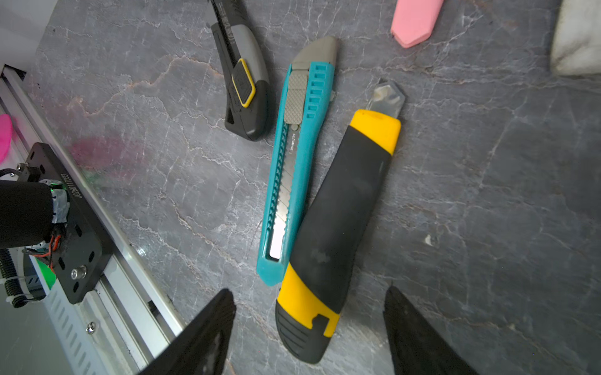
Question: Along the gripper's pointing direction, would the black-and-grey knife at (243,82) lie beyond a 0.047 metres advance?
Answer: yes

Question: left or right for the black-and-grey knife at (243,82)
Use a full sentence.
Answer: Relative to the end effector, the black-and-grey knife at (243,82) falls on the left.

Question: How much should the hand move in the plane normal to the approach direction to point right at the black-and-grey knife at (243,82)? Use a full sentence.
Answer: To center the black-and-grey knife at (243,82) on the tool axis, the gripper moves 0.043 metres left and 0.081 metres up.

